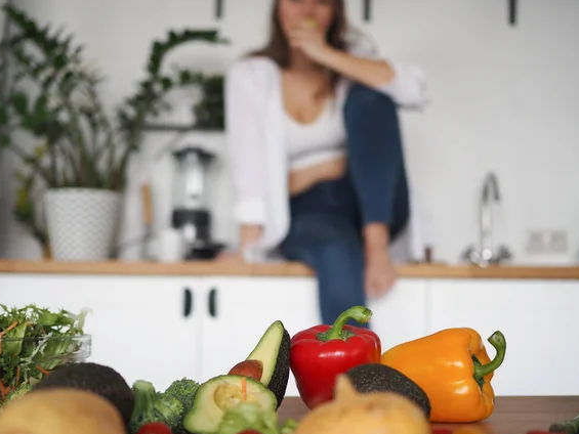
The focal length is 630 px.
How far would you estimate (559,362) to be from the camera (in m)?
1.67

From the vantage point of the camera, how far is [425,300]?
5.53ft

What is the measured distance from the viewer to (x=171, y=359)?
1.65 m

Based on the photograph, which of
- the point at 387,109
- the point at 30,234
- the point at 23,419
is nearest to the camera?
the point at 23,419

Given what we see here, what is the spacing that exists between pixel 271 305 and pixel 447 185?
2.88 feet

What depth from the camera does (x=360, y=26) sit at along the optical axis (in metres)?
2.24

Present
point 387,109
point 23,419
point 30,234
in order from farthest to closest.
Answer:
1. point 30,234
2. point 387,109
3. point 23,419

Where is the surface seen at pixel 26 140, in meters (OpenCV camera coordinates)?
(-0.91, -0.26, 2.18)

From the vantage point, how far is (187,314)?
1.67 meters

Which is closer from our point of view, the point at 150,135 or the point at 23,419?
the point at 23,419

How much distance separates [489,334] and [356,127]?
2.15 ft

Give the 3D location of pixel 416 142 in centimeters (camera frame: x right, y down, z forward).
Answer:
(45, -26, 222)

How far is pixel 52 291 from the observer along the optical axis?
1675 millimetres

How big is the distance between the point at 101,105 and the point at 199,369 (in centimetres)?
102

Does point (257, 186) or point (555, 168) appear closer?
point (257, 186)

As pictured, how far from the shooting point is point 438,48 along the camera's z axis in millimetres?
2239

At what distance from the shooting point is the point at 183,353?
1.66m

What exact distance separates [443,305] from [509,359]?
0.72ft

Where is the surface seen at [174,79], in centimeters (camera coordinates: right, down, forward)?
(-40, -48, 219)

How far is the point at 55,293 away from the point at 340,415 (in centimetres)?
150

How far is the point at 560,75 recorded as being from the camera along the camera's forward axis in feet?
7.38

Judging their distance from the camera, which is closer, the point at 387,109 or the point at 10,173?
the point at 387,109

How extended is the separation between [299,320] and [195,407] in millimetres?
1206
